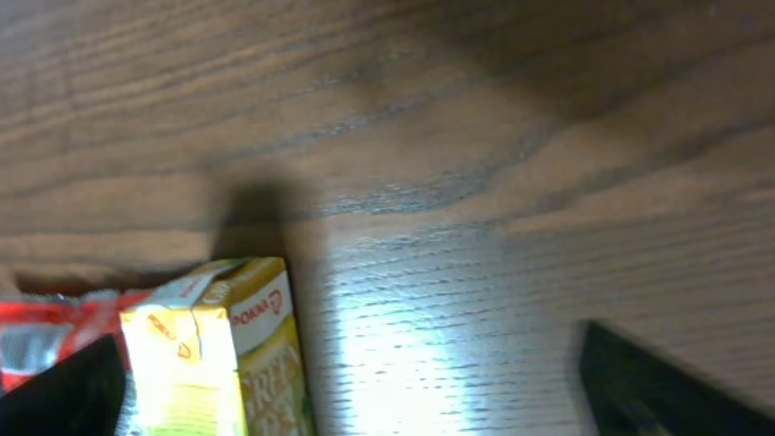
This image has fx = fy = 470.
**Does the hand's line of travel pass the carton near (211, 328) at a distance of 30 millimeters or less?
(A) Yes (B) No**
B

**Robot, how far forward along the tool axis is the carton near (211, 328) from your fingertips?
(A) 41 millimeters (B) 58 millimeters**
A

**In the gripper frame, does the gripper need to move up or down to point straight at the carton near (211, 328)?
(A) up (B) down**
B

